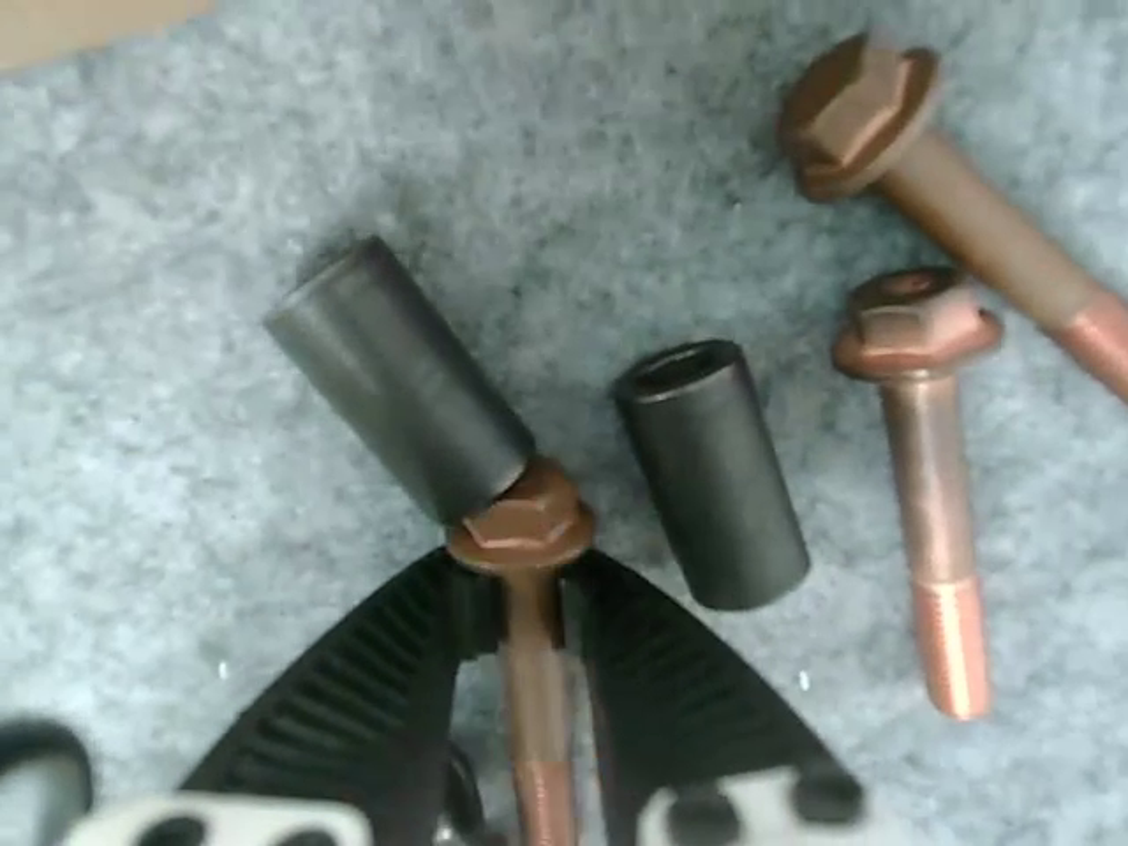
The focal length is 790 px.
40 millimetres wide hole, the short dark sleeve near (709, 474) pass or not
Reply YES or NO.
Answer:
YES
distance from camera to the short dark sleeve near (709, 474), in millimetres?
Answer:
About 103 millimetres.
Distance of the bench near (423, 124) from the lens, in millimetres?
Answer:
It's about 102 millimetres away.
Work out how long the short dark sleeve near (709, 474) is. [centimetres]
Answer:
It comes to about 3.7 centimetres.
